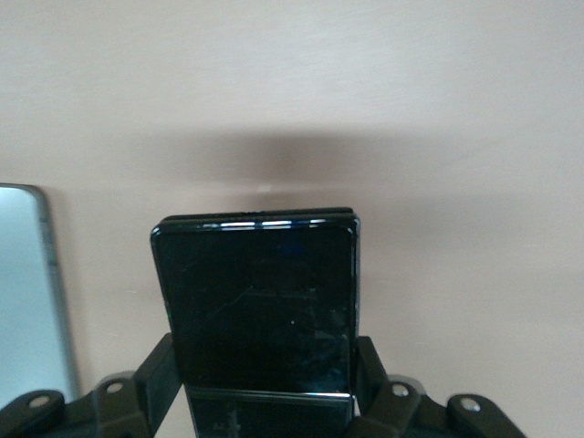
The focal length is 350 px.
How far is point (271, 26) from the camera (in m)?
0.189
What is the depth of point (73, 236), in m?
0.232
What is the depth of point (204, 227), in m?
0.120
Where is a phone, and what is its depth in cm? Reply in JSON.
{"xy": [260, 287], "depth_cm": 12.6}
